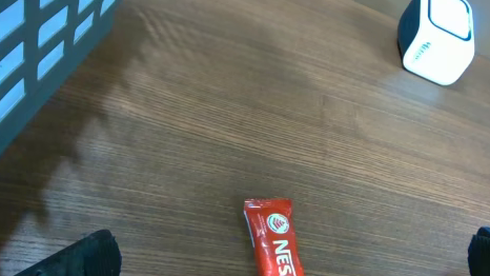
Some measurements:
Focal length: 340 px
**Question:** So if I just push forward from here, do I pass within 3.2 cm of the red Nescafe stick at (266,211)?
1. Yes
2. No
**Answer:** 2.

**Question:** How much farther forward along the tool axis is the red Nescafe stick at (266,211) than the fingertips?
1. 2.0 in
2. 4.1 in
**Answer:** 2.

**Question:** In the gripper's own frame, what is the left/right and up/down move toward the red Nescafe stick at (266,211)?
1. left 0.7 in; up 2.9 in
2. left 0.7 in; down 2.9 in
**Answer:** 2.

